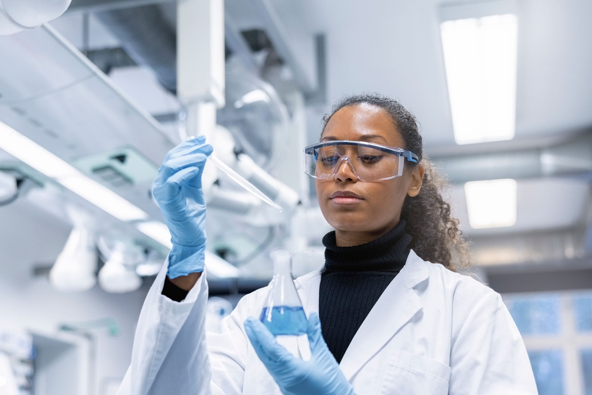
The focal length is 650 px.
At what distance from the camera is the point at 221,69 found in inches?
85.0

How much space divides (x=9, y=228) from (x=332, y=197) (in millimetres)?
4319

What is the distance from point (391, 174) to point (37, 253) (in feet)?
15.2

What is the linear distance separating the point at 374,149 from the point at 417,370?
1.38 feet

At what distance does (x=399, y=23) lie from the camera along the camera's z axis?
3252 millimetres

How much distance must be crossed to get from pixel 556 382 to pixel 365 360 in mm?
7190

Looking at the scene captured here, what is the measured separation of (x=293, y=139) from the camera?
3484mm

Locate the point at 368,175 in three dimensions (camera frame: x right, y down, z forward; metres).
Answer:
(0.14, -0.04, 1.24)

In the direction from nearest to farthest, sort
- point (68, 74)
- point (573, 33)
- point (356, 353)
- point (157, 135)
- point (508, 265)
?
point (356, 353) → point (68, 74) → point (157, 135) → point (573, 33) → point (508, 265)

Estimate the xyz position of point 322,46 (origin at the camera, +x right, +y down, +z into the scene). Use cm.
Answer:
(14, -79, 339)

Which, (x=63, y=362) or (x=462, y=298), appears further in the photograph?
(x=63, y=362)

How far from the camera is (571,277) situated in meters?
7.03

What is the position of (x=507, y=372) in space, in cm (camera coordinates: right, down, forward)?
(36, 29, 109)

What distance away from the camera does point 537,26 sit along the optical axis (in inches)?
130

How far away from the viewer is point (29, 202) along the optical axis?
4941mm

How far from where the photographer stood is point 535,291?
23.4 ft

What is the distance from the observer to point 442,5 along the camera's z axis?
3.03 m

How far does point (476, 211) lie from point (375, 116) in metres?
4.72

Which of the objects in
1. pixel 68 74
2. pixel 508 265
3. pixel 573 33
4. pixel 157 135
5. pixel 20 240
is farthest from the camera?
pixel 508 265

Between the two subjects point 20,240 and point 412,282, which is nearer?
point 412,282

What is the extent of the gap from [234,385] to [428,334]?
0.38m

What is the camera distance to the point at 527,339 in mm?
7605

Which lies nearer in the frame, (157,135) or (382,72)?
(157,135)
